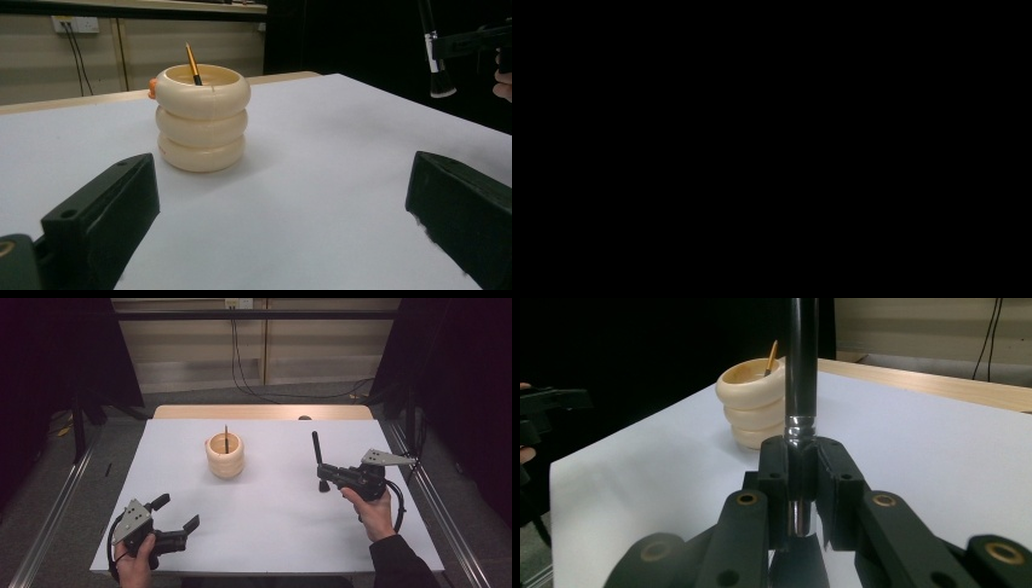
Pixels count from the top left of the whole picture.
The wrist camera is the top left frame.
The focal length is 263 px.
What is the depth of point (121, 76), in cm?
142.0
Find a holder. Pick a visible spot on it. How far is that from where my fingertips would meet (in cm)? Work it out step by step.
Where the fingertips would meet: at (278, 162), depth ≈ 11.4 cm
Holder: at (202, 118), depth ≈ 25.5 cm
Ahead = object depth − fingertip depth = 25.5 − 11.4 = 14.1 cm
Right of the fingertips ≈ -6.2 cm
Down from the fingertips ≈ -3.3 cm
Distance = √(ahead² + right² + down²) = √(14.1² + (-6.2)² + (-3.3)²) = 15.8 cm
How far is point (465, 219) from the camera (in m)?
0.065
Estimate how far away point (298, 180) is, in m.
0.303
